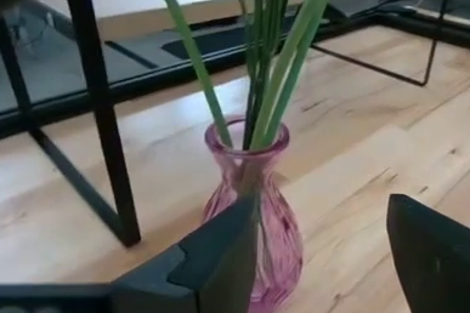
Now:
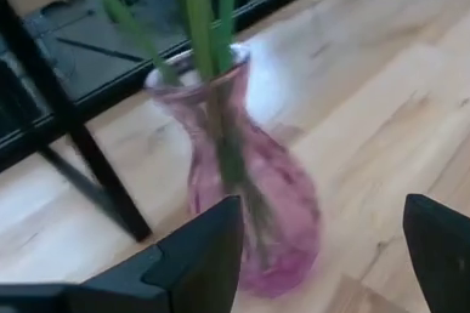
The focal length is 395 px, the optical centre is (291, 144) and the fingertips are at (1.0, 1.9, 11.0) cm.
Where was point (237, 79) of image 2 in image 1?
[274, 156]
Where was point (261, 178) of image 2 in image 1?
[267, 222]
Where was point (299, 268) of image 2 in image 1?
[274, 304]
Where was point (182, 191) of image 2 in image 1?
[180, 209]
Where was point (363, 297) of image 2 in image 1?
out of view
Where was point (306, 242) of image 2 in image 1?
[288, 284]
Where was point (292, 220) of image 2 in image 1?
[281, 260]
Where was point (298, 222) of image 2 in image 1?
[285, 263]
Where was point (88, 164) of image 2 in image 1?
[104, 157]
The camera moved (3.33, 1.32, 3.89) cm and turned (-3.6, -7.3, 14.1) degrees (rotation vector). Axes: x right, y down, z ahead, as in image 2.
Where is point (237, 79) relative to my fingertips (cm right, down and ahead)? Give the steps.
Match in image 1: (274, 156)
Lens distortion: small
With the camera's turn undone = (274, 156) rotated by (3.6, 7.3, -14.1) degrees = (324, 129)
Shift in x = 324 − 237 = 87 px
Pixels from centre = 324 − 291 = 33 px
Depth = (focal length × move right − pixels from centre × move ahead) ÷ shift = (395 × 3.33 − 33 × 3.89) ÷ 87 = (1315.35 − 128.37) ÷ 87 = 1186.98 ÷ 87 = 13.6 cm
Right of the camera = (x − centre x) × depth ÷ focal length = (237 − 291) × 13.6 ÷ 395 = -1.9 cm
Down from the camera = (y − centre y) × depth ÷ focal length = (79 − 144) × 13.6 ÷ 395 = -2.2 cm
Offset = (right, down, depth) − fingertips = (-1.9, -2.2, 13.6) − (1.0, 1.9, 11.0) = (-2.9, -4.1, 2.6) cm
Between the fingers? no
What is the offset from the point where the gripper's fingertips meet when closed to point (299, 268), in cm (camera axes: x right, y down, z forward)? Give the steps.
Match in image 1: (274, 304)
Lens distortion: small
With the camera's turn undone = (274, 304) rotated by (3.6, 7.3, -14.1) degrees = (360, 270)
Shift in x = 360 − 299 = 61 px
Pixels from centre = 360 − 291 = 69 px
Depth = (focal length × move right − pixels from centre × move ahead) ÷ shift = (395 × 3.33 − 69 × 3.89) ÷ 61 = (1315.35 − 268.41) ÷ 61 = 1046.94 ÷ 61 = 17.2 cm
Right of the camera = (x − centre x) × depth ÷ focal length = (299 − 291) × 17.2 ÷ 395 = 0.3 cm
Down from the camera = (y − centre y) × depth ÷ focal length = (268 − 144) × 17.2 ÷ 395 = 5.4 cm
Offset = (right, down, depth) − fingertips = (0.3, 5.4, 17.2) − (1.0, 1.9, 11.0) = (-0.7, 3.5, 6.2) cm
Between the fingers? no
